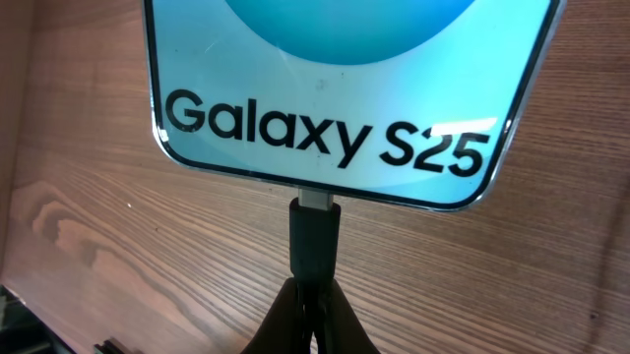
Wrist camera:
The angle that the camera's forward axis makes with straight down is 29 degrees.
